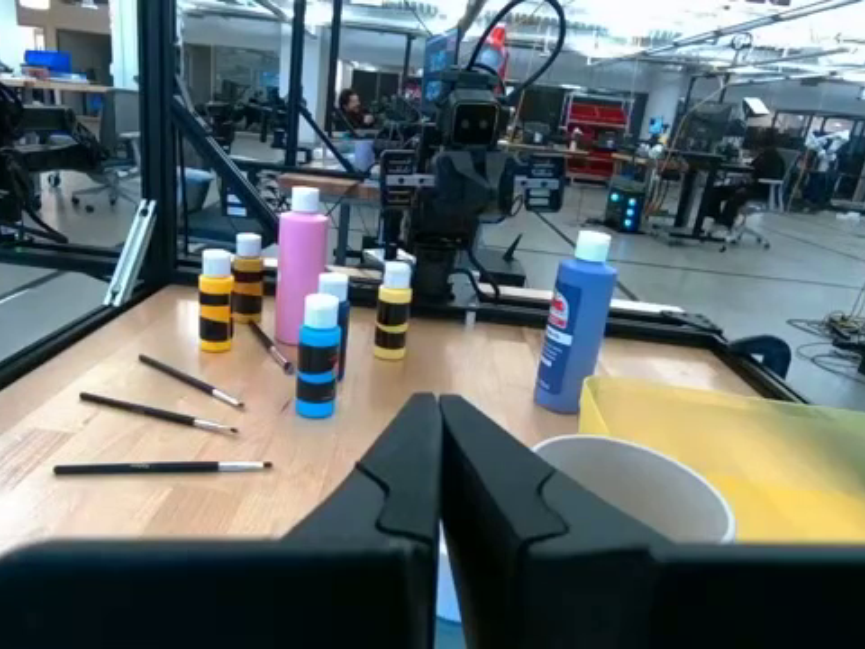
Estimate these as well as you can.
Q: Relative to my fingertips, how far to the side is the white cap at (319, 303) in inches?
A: 2.5 inches to the left
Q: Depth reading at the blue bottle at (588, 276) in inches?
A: about 19.6 inches
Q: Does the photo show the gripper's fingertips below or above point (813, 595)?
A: above
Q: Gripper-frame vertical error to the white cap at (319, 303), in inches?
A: 3.7 inches down
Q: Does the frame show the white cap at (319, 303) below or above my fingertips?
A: above
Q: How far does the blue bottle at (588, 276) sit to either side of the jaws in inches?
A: 6.3 inches to the right
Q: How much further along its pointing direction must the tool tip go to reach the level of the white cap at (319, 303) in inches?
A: about 13.4 inches
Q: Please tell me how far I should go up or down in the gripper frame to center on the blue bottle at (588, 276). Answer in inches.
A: 3.4 inches down
